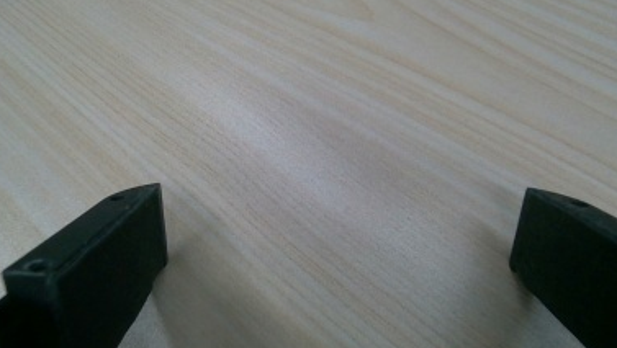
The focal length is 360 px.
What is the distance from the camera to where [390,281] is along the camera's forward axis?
96 mm

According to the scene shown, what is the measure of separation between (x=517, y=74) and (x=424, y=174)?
57 millimetres

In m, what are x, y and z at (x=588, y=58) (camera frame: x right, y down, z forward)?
(0.104, -0.043, 0.133)

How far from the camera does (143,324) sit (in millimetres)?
90

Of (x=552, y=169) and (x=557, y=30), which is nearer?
(x=552, y=169)

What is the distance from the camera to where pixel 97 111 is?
0.389 feet

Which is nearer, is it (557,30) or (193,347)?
(193,347)

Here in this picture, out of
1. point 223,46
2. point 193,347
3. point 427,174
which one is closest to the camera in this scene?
point 193,347

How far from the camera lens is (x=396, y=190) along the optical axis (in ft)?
0.354

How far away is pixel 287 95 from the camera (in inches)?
4.84

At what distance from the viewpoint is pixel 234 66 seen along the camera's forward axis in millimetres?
129

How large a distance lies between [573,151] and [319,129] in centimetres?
8.2

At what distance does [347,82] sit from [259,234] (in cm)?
6.2

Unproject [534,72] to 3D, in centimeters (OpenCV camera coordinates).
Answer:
(8.2, -3.7, 12.9)

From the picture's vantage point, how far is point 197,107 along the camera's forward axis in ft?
0.394

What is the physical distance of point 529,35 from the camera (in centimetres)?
13.8

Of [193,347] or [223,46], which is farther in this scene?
[223,46]

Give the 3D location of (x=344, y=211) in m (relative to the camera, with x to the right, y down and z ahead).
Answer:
(0.010, 0.011, 0.105)

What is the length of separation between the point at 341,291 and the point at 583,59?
0.125 meters

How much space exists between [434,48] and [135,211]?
4.64 inches

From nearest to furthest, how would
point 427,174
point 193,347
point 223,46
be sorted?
point 193,347, point 427,174, point 223,46

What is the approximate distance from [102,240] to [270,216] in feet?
0.163

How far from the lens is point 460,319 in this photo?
0.302ft
